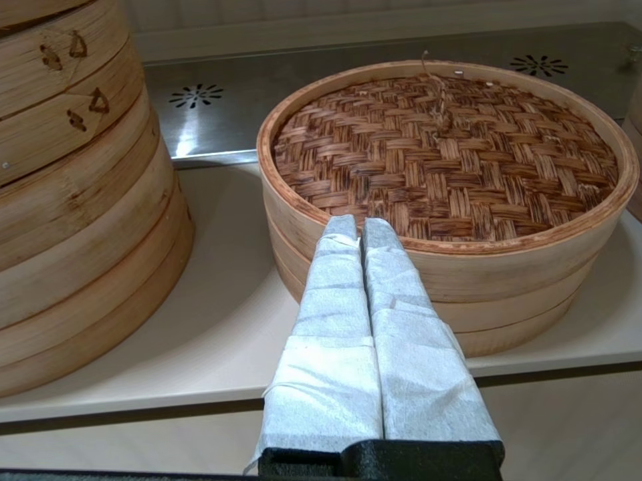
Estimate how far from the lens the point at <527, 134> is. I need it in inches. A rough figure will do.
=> Approximately 13 inches.
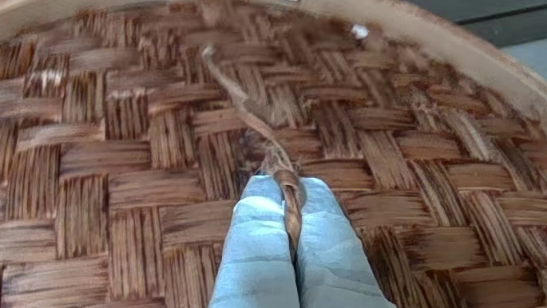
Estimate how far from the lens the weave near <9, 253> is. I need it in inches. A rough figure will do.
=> Approximately 5 inches.
